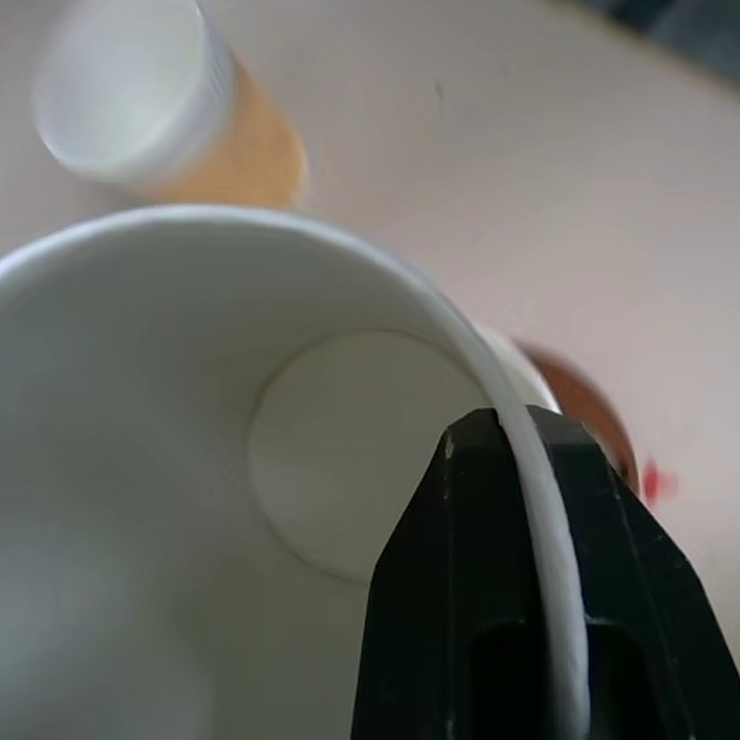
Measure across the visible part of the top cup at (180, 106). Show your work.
Actual size ≈ 6.6 cm
Endpoints: (88, 178), (237, 64)
Size in the image = sqrt((237 - 88)^2 + (178 - 64)^2) = 188 px
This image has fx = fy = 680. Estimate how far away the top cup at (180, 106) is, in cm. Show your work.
Distance from the camera = focal length * actual size / size in the image = 680 * 6.6 / 188 = 23.9 cm
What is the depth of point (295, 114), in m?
0.313
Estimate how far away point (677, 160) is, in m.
0.257
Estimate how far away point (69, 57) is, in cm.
23.8
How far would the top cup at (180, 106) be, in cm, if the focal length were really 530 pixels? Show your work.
Distance from the camera = focal length * actual size / size in the image = 530 * 6.6 / 188 = 18.6 cm
